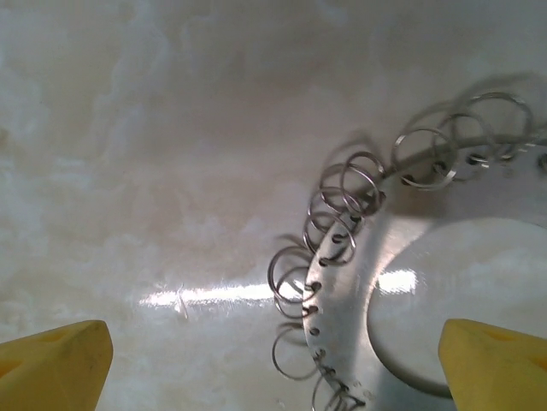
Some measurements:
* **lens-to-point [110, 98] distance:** 13 cm
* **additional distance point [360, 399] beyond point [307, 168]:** 3 cm
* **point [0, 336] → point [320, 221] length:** 19 cm
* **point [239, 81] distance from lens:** 12 cm
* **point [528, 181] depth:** 12 cm
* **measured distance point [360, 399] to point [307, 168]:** 12 cm
